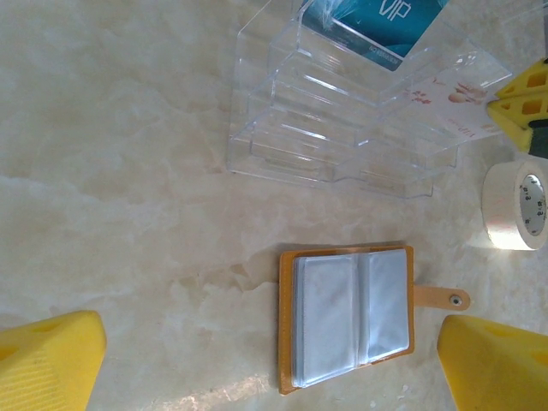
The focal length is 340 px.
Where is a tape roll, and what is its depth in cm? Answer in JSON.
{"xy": [515, 186], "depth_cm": 40.4}
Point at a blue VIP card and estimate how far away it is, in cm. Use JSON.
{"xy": [379, 30], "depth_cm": 20.2}
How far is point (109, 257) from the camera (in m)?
0.19
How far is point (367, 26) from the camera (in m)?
0.20
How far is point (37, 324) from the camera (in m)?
0.08
